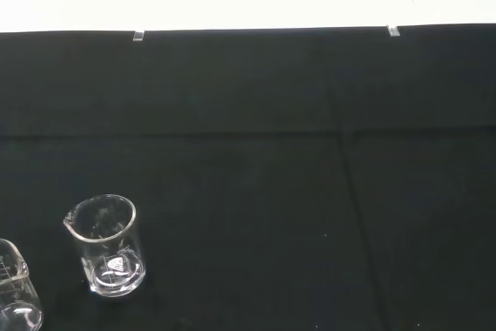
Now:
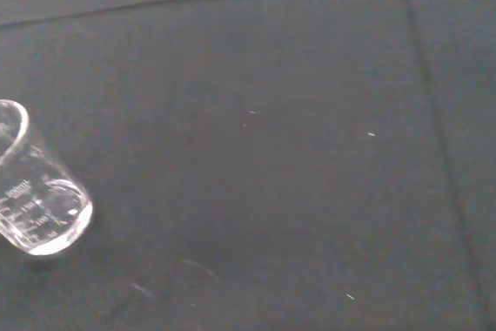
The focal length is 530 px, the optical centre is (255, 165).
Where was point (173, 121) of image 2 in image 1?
[196, 216]
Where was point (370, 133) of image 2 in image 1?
[324, 236]
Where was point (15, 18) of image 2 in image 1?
[65, 129]
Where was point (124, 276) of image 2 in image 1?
[173, 313]
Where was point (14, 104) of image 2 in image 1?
[121, 197]
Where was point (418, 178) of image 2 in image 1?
[353, 265]
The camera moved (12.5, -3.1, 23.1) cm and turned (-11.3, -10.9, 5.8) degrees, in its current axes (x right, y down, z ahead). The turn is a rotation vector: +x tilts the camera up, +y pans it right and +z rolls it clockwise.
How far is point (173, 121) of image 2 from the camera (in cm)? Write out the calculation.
Match in image 1: (196, 216)
Lens distortion: small
With the camera's turn undone = (196, 216) rotated by (11.3, 10.9, -5.8) degrees = (297, 112)
Shift in x = 297 - 173 = 124 px
Pixels from centre = 297 - 255 = 42 px
Depth = (focal length × move right - pixels from centre × move ahead) / shift = (530 × 12.5 - 42 × 23.1) / 124 = (6625 - 970.2) / 124 = 5654.8 / 124 = 45.6 cm
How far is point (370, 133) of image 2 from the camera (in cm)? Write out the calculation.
Match in image 1: (324, 236)
Lens distortion: small
With the camera's turn undone = (324, 236) rotated by (11.3, 10.9, -5.8) degrees = (432, 119)
Shift in x = 432 - 370 = 62 px
Pixels from centre = 432 - 255 = 177 px
Depth = (focal length × move right - pixels from centre × move ahead) / shift = (530 × 12.5 - 177 × 23.1) / 62 = (6625 - 4088.7) / 62 = 2536.3 / 62 = 40.9 cm
